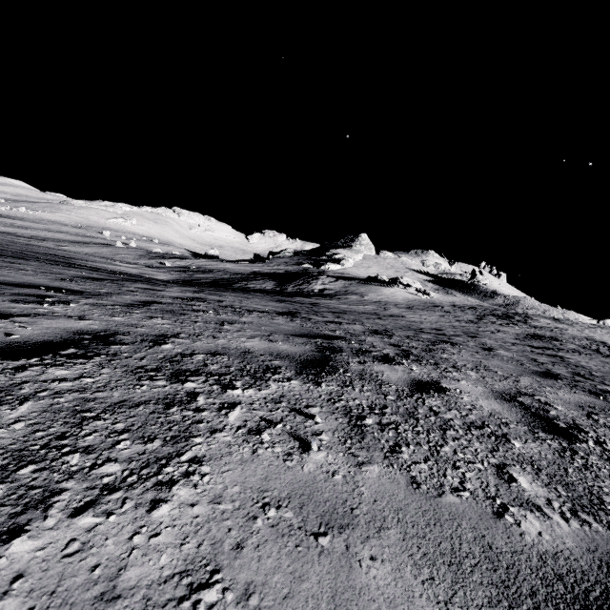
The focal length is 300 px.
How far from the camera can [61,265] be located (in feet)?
28.4

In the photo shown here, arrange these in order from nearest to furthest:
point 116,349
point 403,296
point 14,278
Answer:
1. point 116,349
2. point 14,278
3. point 403,296

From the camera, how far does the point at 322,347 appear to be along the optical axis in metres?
3.95

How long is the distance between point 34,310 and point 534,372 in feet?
23.9

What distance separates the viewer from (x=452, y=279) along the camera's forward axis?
7244 centimetres

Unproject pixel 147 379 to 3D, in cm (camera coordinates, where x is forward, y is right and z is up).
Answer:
(194, -100, -48)

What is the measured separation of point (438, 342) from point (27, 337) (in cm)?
727

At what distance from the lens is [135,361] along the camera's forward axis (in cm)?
220

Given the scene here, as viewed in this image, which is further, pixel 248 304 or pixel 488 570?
pixel 248 304

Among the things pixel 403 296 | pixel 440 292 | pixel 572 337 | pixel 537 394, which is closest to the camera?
pixel 537 394

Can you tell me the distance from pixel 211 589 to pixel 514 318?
29241 mm

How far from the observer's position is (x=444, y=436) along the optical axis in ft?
6.64

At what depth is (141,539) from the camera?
887mm

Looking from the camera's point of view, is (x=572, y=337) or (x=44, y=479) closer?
(x=44, y=479)

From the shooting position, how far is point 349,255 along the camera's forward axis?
6988 cm

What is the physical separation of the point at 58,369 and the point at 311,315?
6.11 meters

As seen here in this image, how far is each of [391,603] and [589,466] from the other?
203 cm

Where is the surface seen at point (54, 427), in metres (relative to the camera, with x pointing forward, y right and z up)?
(1.30, -1.06, -0.52)

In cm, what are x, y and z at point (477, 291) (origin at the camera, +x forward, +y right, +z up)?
(5556, 3134, 252)

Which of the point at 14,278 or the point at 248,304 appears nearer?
the point at 14,278

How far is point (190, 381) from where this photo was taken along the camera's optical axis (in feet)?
6.71

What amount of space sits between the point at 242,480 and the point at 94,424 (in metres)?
0.73

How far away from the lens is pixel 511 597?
3.13 feet
